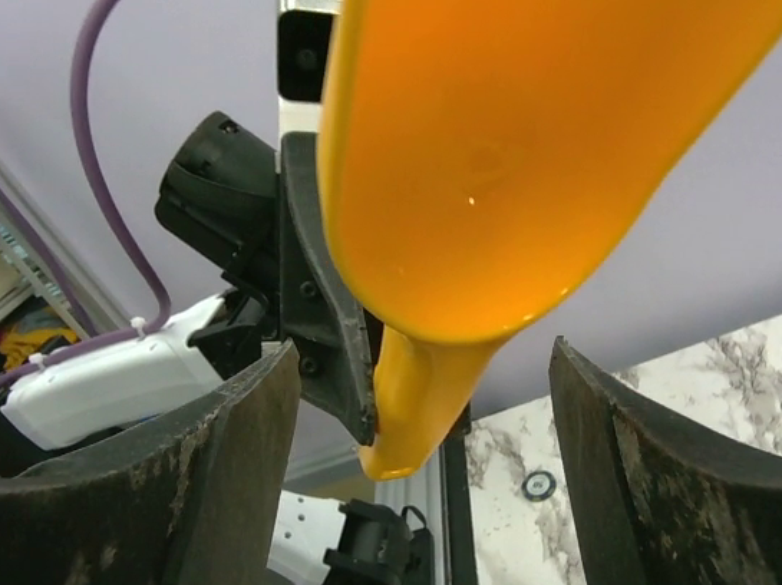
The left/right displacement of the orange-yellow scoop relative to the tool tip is 17 mm right.
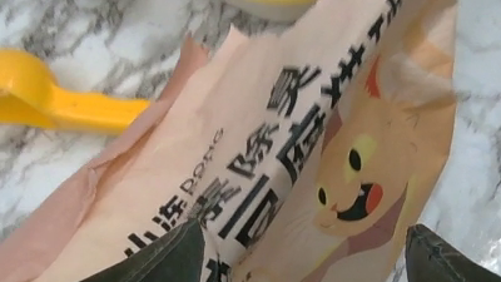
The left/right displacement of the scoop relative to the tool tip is 193 mm left.
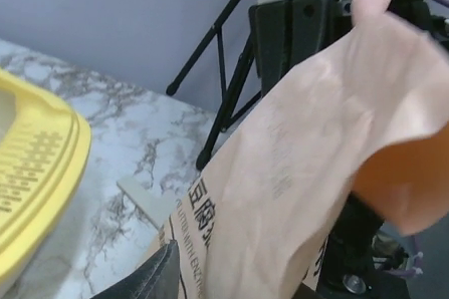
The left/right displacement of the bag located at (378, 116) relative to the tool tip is 40 mm right.
